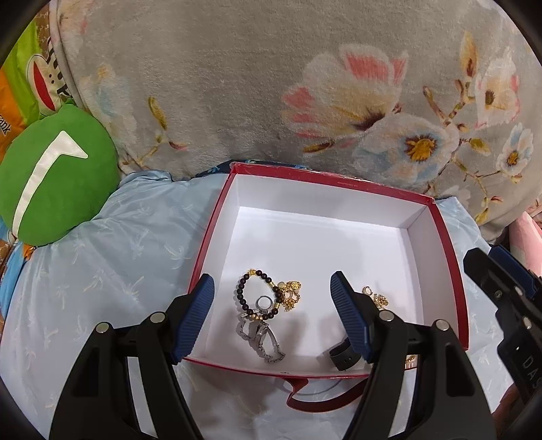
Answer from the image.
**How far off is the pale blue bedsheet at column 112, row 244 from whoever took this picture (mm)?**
About 289 mm from the camera.

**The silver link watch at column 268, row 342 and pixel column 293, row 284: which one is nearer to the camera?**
The silver link watch at column 268, row 342 is nearer the lens.

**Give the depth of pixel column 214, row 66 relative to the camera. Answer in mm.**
Its depth is about 231 mm.

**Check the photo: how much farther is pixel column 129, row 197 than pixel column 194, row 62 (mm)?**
By about 137 mm.

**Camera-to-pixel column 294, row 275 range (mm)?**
Roughly 281 mm from the viewpoint.

